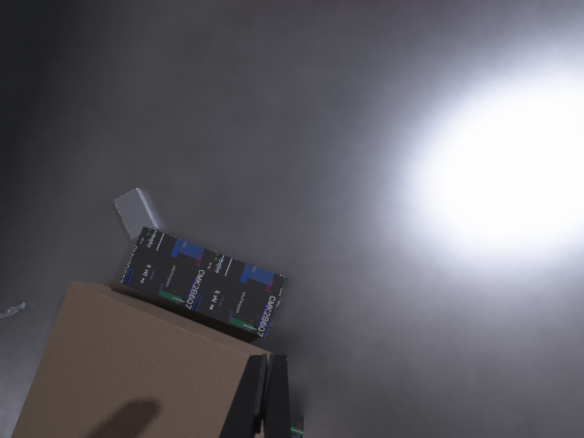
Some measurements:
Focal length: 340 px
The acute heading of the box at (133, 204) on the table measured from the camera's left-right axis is 61 degrees.
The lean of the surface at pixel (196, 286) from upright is 90 degrees.
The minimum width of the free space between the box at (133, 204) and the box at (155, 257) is 4 mm.
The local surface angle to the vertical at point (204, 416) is 74 degrees.
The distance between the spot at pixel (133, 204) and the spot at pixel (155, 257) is 80 mm.
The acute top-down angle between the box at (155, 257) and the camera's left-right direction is 20 degrees.
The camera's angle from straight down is 10 degrees.
